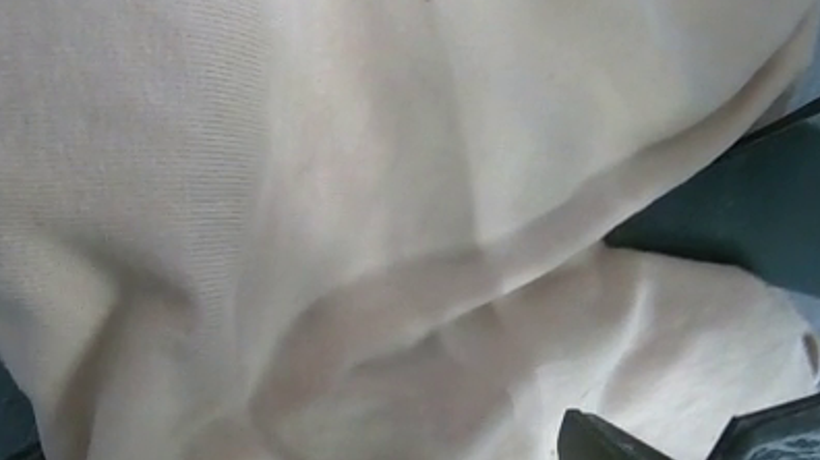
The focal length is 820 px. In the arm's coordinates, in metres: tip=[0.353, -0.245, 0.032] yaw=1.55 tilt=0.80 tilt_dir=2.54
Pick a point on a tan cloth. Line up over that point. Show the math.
Tan cloth: at (261, 133)
Where the gripper would land: (320, 432)
Offset right in the image ≈ -0.016 m
Offset up in the image ≈ 0.054 m
Image right, in the arm's axes = (cos(yaw), sin(yaw)) = (cos(1.55), sin(1.55)) = (0.021, 1.000)
Image up, in the arm's axes = (-sin(yaw), cos(yaw)) = (-1.000, 0.021)
Move = offset right × image right + offset up × image up = -0.016 × (0.021, 1.000) + 0.054 × (-1.000, 0.021) = (-0.054, -0.015) m
New position = tip + move = (0.353, -0.245) + (-0.054, -0.015) = (0.299, -0.260) m
Distance to move = √((-0.054)² + (-0.015)²) = 0.056 m
Lined up before moving (within 0.02 m)? 0.056 ≥ 0.02, so no
